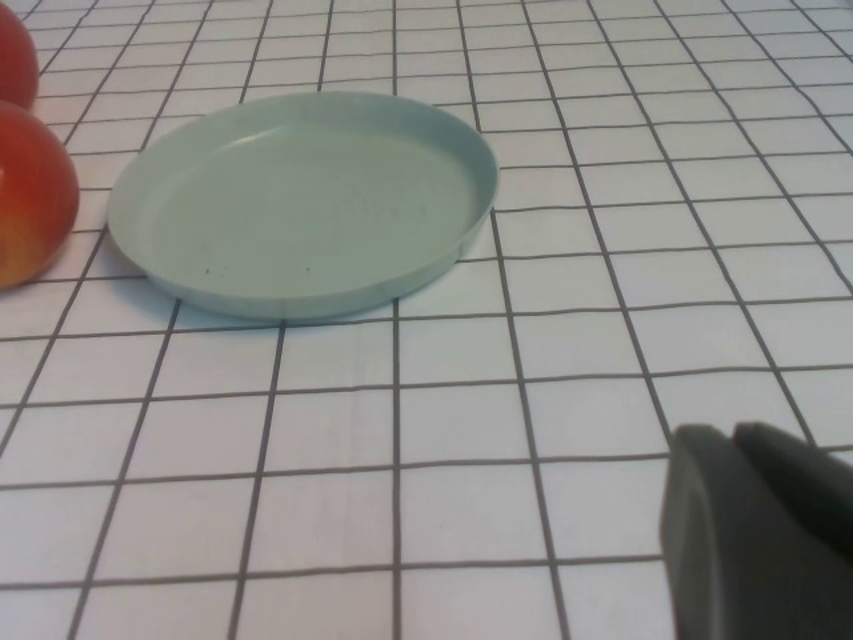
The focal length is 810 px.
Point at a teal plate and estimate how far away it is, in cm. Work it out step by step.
Position in the image: (300, 199)
Opposite edges: (113, 239), (497, 175)
Apparent span = √((497 − 113)² + (239 − 175)²) = 389 px
Actual span ≈ 19.2 cm
Depth = focal length × actual span / apparent span = 810 × 19.2 / 389 = 40.0 cm
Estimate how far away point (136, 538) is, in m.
0.279
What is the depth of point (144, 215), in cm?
41.1
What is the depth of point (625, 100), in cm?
51.0
